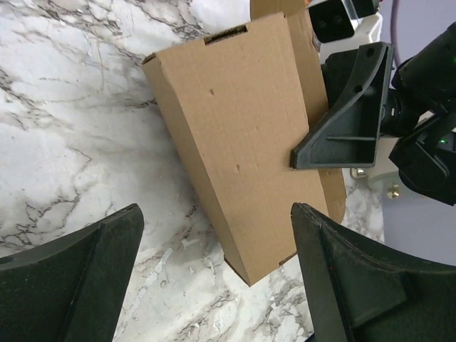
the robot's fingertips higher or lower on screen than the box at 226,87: lower
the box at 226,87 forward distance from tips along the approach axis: 3 inches
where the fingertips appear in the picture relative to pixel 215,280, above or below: above
